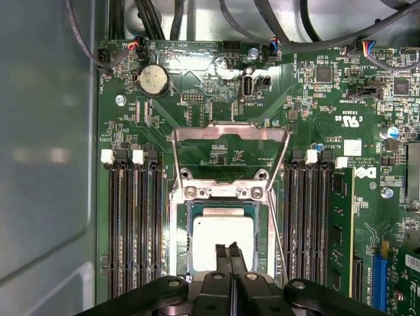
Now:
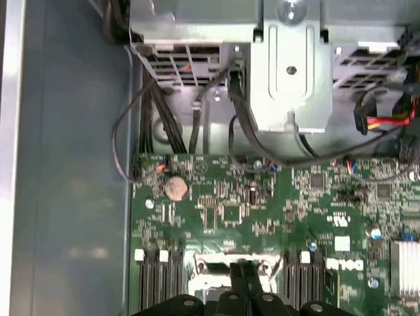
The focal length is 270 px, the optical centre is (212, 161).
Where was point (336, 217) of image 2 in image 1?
[345, 117]
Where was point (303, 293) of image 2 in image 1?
[307, 204]
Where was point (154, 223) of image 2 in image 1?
[127, 125]
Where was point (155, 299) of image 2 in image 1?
[128, 214]
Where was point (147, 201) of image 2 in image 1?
[118, 97]
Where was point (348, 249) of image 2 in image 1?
[359, 154]
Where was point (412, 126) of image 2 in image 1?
out of view
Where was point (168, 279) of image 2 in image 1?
[145, 191]
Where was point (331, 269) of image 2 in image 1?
[342, 169]
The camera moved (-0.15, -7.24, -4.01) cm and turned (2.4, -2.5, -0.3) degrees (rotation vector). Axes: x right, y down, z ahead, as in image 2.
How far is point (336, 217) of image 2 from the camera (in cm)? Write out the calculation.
In image 1: (345, 117)
Lens distortion: small
Without the rotation = (345, 117) rotated by (-2.4, 2.5, 0.3) degrees = (359, 128)
Disparity in y = 128 - 217 = -89 px
Pixels from centre = 128 - 161 = -33 px
Depth = (focal length · move down - pixels from centre · move ahead) / disparity = (270 · (-7.24) - (-33) · (-4.01)) / (-89) = (-1954.8 - 132.33) / (-89) = -2087.13 / (-89) = 23.5 cm
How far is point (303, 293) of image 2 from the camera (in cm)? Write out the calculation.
In image 1: (307, 204)
Lens distortion: small
Without the rotation = (307, 204) rotated by (-2.4, 2.5, 0.3) degrees = (321, 217)
Disparity in y = 217 - 293 = -76 px
Pixels from centre = 217 - 161 = 56 px
Depth = (focal length · move down - pixels from centre · move ahead) / disparity = (270 · (-7.24) - 56 · (-4.01)) / (-76) = (-1954.8 - (-224.56)) / (-76) = -1730.24 / (-76) = 22.8 cm
